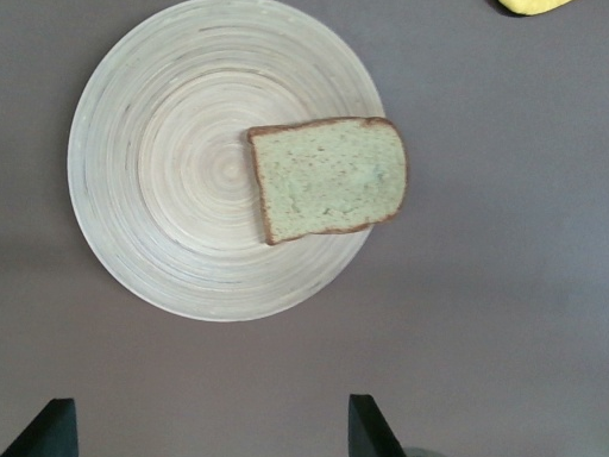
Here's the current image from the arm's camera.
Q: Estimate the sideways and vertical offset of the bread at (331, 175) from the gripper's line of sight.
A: right 3.6 in; up 3.6 in
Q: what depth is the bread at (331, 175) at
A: 17.3 in
